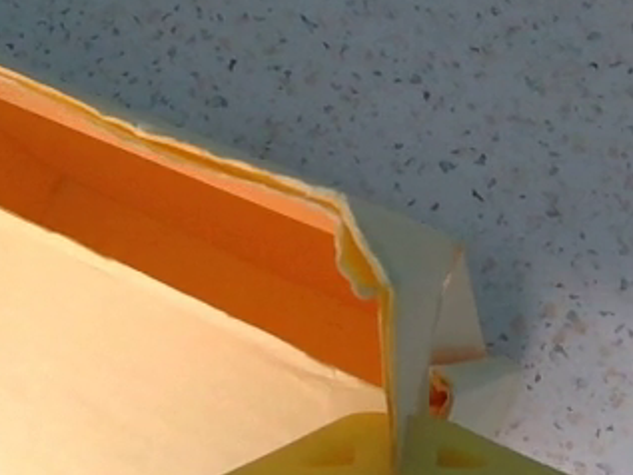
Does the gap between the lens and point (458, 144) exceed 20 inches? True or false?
False.
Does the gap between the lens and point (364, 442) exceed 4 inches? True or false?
False.
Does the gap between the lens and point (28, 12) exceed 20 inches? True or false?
False.
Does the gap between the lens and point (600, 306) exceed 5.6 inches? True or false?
True.
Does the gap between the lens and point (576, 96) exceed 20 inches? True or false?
False.
